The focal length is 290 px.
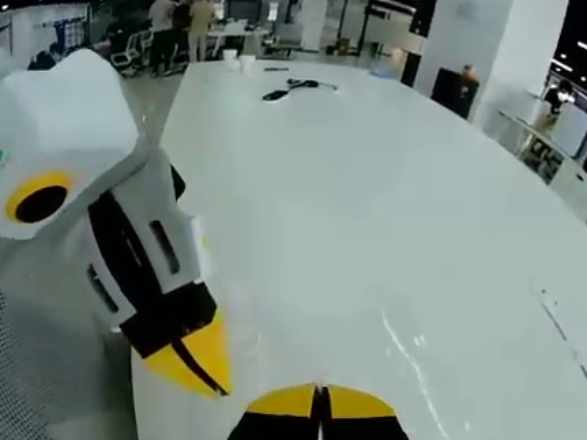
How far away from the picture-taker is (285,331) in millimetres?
274

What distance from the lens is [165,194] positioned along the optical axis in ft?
0.408

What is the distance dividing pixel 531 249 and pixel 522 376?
0.313 metres

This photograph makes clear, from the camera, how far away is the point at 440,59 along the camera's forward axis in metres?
2.293

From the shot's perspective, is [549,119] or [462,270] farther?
[549,119]

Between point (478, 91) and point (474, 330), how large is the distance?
8.426 ft

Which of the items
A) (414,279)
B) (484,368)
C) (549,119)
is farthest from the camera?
(549,119)

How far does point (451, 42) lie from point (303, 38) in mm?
4245

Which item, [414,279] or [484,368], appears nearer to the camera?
[484,368]

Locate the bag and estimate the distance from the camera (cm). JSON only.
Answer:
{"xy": [406, 333], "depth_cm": 28.2}

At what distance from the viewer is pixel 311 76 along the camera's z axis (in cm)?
118.1

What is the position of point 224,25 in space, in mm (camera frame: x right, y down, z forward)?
(-1314, -3521, 4190)

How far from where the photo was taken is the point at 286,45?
5437 millimetres

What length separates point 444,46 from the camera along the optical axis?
2.201 metres

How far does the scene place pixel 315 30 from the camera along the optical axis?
535.4 centimetres

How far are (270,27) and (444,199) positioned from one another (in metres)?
6.273

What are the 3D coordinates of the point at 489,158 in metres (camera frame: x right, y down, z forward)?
(0.633, -0.218, 0.766)

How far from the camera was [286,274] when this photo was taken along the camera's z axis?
1.085 feet
